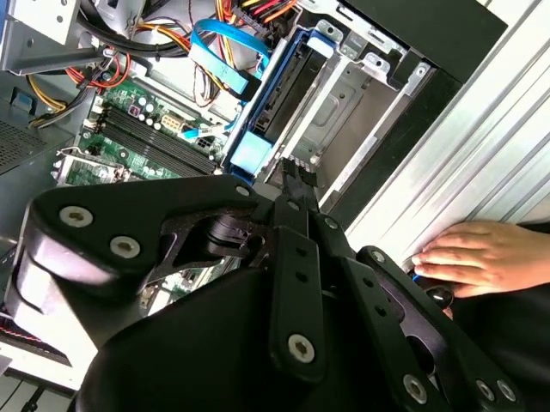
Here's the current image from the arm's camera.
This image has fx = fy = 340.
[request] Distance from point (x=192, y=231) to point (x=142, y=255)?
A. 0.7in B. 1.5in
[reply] B. 1.5in
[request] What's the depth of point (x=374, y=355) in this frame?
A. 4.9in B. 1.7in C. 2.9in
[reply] C. 2.9in
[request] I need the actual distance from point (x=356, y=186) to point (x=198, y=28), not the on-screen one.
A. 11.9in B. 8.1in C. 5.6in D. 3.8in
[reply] C. 5.6in
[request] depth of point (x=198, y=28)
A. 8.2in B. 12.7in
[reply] A. 8.2in
